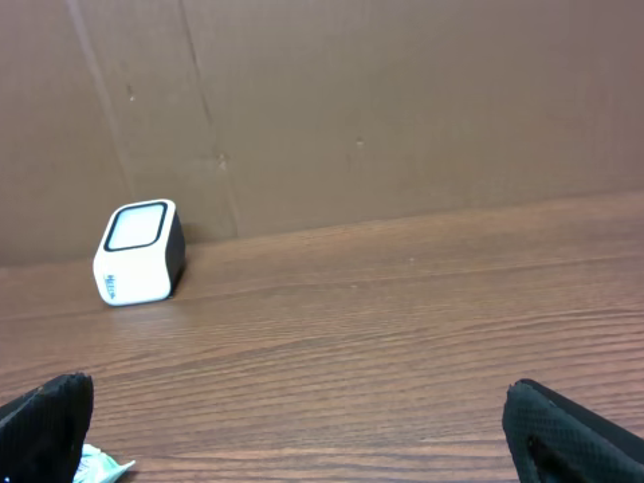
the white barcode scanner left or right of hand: Left
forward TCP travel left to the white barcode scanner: 37.5 centimeters
